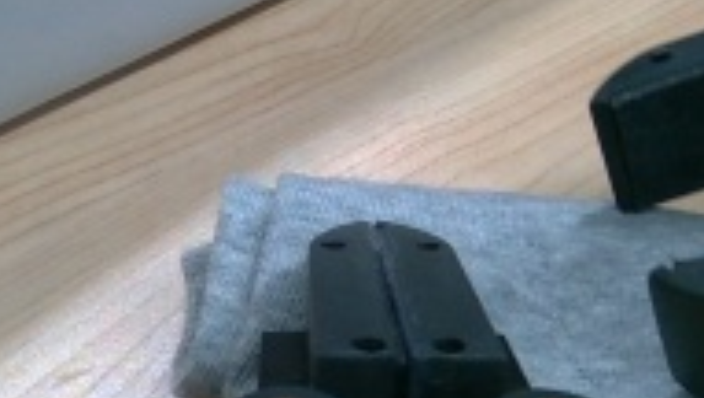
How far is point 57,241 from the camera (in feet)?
0.469

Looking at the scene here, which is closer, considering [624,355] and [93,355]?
[624,355]

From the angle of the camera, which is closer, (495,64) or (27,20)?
(27,20)

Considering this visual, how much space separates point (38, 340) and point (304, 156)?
0.068 metres

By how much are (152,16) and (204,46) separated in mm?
20

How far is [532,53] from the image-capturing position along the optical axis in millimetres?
213

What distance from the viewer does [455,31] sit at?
21.3 cm

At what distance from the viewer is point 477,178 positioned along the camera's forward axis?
0.176 m

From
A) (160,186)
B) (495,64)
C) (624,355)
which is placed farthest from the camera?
(495,64)

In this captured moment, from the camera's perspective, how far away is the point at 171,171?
0.160 metres

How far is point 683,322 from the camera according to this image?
0.094 m

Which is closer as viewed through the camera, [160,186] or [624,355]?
[624,355]

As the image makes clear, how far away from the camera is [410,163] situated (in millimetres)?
175

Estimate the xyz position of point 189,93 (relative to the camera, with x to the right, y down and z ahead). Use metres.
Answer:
(-0.036, -0.023, 0.177)

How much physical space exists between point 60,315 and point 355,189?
0.191 feet

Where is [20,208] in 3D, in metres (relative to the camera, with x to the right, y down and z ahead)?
(-0.062, 0.002, 0.146)

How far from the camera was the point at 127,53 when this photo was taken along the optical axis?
0.562 feet

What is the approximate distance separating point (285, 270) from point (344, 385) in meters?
0.033

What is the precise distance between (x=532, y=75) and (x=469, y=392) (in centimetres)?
15.2

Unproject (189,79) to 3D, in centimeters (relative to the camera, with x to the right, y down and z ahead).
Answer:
(-3.7, -2.7, 18.1)

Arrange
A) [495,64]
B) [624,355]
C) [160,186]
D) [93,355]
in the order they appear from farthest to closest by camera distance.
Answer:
[495,64] → [160,186] → [93,355] → [624,355]

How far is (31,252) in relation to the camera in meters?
0.140
